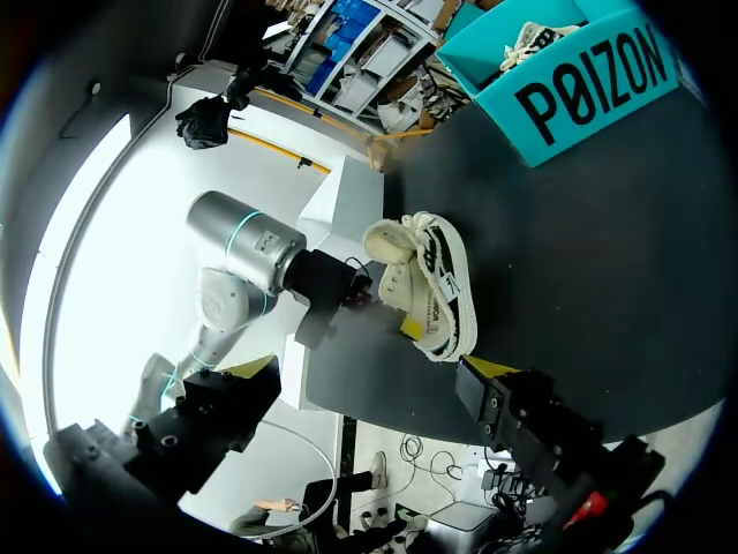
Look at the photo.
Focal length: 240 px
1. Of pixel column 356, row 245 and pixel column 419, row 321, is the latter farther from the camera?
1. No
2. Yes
1
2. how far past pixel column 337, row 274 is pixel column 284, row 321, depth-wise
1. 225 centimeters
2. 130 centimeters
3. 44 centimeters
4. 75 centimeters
2
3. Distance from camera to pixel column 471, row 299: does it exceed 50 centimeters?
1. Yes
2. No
2
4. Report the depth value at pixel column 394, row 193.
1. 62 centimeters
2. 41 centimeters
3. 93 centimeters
1
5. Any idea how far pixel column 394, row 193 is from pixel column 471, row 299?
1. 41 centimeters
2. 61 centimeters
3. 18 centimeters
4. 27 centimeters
1
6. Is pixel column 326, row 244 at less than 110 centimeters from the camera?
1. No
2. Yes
2
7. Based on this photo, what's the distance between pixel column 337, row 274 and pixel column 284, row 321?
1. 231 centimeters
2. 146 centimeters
2
